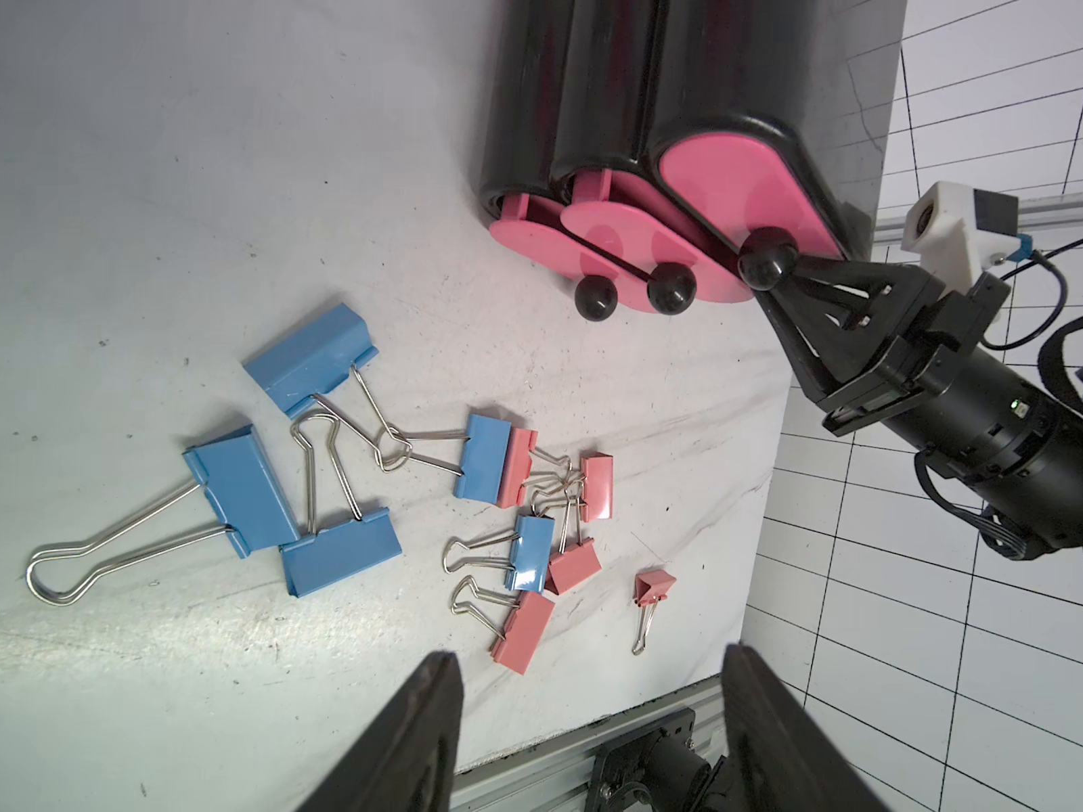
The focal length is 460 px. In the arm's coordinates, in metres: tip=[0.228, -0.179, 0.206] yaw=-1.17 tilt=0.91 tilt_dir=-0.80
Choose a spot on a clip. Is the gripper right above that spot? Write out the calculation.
Clip: pixel (229, 463)
Where the gripper would land: (281, 484)
Offset right in the picture: about -0.017 m
Offset up in the picture: about 0.011 m
Picture right, in the arm's axes = (cos(yaw), sin(yaw)) = (cos(-1.17), sin(-1.17)) = (0.390, -0.921)
Picture up, in the arm's axes = (-sin(yaw), cos(yaw)) = (0.921, 0.390)
Move = offset right * picture right + offset up * picture up = -0.017 * (0.390, -0.921) + 0.011 * (0.921, 0.390) = (0.004, 0.020) m
Goal = tip + move = (0.228, -0.179) + (0.004, 0.020) = (0.232, -0.159) m
Distance to move = sqrt(0.004^2 + 0.020^2) = 0.02040 m
Lined up (within 0.02 m)? 0.02040 >= 0.02, so no
